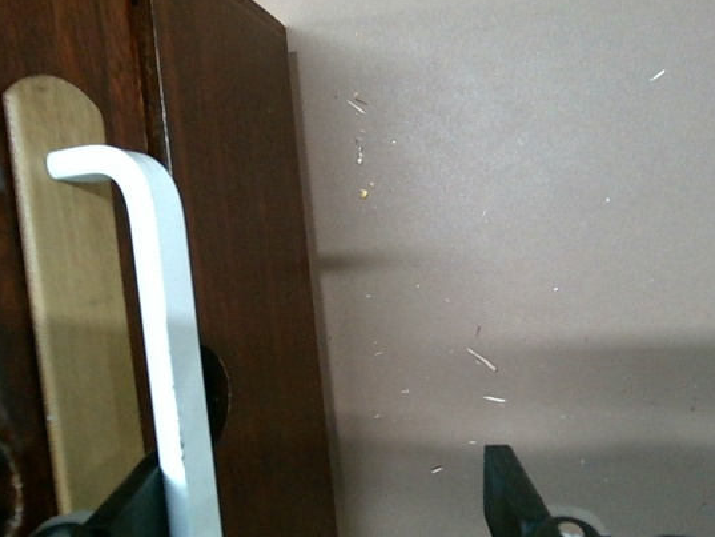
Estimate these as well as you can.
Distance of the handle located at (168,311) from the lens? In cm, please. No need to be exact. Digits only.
13

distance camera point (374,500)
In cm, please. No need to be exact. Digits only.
28

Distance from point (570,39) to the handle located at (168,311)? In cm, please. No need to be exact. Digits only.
21

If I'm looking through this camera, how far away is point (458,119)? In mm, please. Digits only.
253

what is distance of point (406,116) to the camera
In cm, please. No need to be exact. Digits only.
26

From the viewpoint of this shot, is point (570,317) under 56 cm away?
yes

